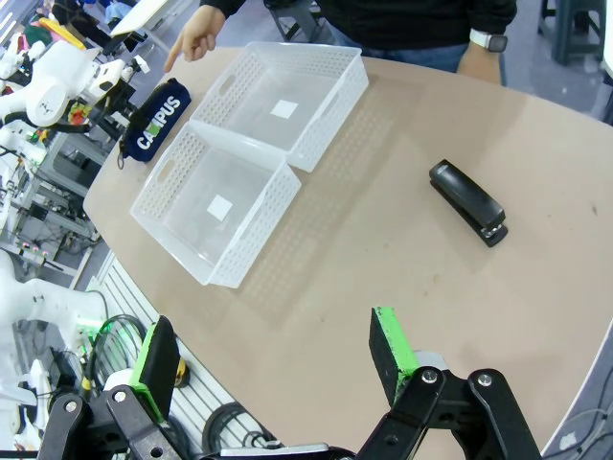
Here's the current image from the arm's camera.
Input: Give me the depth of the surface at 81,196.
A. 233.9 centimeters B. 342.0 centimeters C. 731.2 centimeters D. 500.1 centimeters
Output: A
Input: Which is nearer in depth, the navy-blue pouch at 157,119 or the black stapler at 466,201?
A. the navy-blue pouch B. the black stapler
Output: B
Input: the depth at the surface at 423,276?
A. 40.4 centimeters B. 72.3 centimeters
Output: A
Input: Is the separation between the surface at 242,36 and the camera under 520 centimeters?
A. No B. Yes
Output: B
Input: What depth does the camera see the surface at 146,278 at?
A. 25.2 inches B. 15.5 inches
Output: A
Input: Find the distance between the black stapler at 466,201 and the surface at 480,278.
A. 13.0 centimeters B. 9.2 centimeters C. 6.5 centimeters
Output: B
